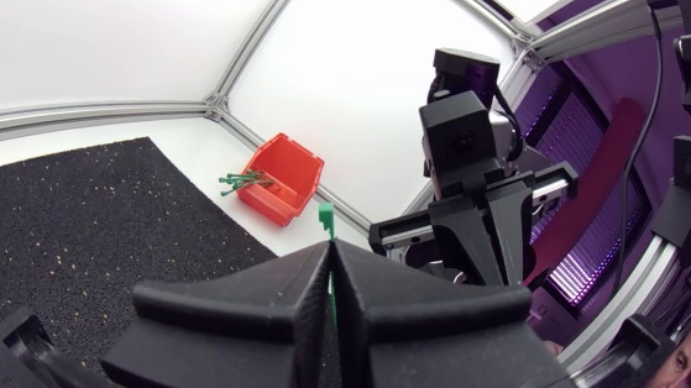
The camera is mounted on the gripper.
- What's the distance to point (110,297) from the camera position?
- 0.216 m.
- Which is closer to the camera if you compare point (109,109) and point (320,168)?
- Point (109,109).
- Can you tell how far point (359,178) is from the camera?
- 0.841 m.
- Is point (213,242) farther from the camera than point (287,93)? (Y/N)
- N.
- Camera distance of point (445,156)?
- 0.178 m.
- Measure point (445,156) to point (287,93), straight line.
- 0.727 m.
